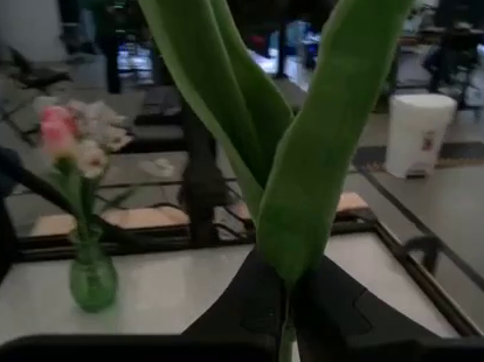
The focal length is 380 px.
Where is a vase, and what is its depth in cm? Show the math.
Position in the image: (91, 267)
Edges: (70, 272), (114, 268)
Size in the image = sqrt((114 - 70)**2 + (272 - 268)**2) = 44 px
True size ~ 6.4 cm
Distance from the camera = focal length * true size / size in the image = 380 * 6.4 / 44 = 55.3 cm
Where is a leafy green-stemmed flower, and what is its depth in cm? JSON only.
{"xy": [289, 153], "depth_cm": 8.6}
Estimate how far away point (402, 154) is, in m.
3.025
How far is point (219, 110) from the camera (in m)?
0.095
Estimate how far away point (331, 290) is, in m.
0.074
